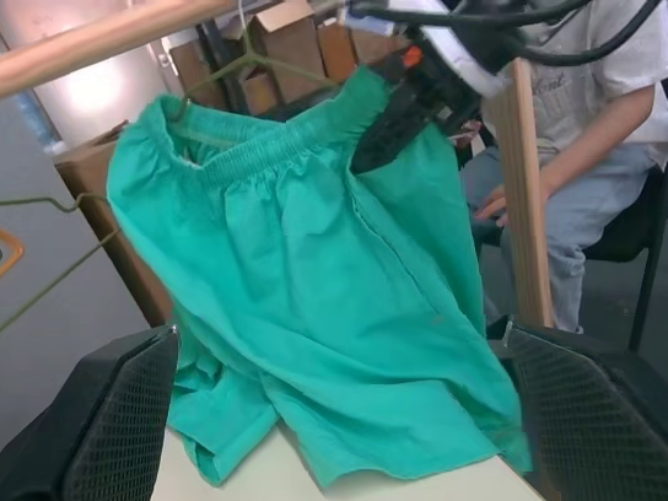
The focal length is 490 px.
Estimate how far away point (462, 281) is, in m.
0.366
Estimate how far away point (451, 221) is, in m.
0.346
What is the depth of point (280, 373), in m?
0.337
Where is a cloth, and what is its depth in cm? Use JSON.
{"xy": [323, 283], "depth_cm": 36.3}
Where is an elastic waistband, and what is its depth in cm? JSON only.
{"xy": [260, 144], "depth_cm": 35.1}
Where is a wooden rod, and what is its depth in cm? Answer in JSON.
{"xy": [511, 107], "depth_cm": 51.9}
